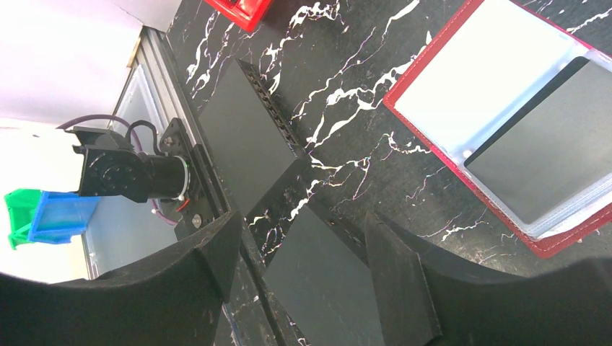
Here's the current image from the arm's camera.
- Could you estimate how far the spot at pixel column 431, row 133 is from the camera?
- 23.0 cm or so.
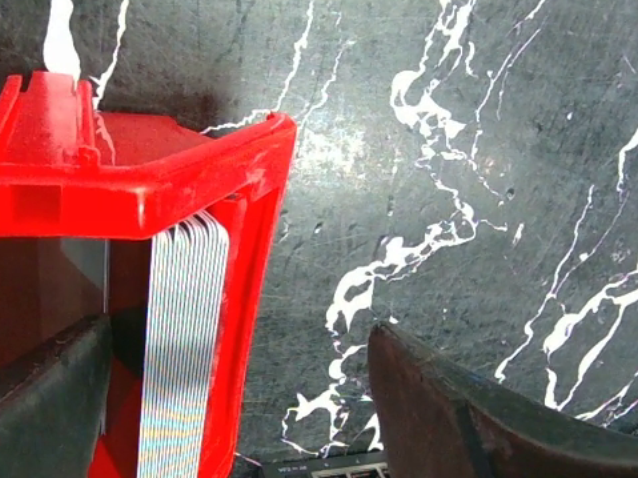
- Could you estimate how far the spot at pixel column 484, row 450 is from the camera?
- 7.9 cm or so.
